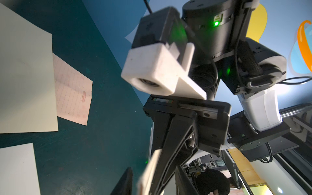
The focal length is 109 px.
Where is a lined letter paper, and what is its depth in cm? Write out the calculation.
Location: (72, 94)
Edge pixels: (55, 90), (91, 87)
Size in pixels = √((91 − 55)² + (90 − 87)²) = 36 px
Real size ≈ 9.1 cm
Distance = focal length × real size ÷ size in pixels = 109 × 9.1 ÷ 36 = 27.6 cm
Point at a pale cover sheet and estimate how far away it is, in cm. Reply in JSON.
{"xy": [25, 76], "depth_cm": 18.7}
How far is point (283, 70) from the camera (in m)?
0.157
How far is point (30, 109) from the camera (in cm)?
17.8
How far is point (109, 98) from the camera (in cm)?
37.7
